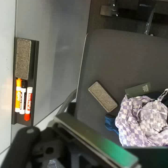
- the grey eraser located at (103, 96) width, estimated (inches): 2.1
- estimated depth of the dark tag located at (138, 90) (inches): 25.4
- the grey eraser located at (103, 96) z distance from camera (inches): 26.2
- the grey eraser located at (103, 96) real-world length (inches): 5.1
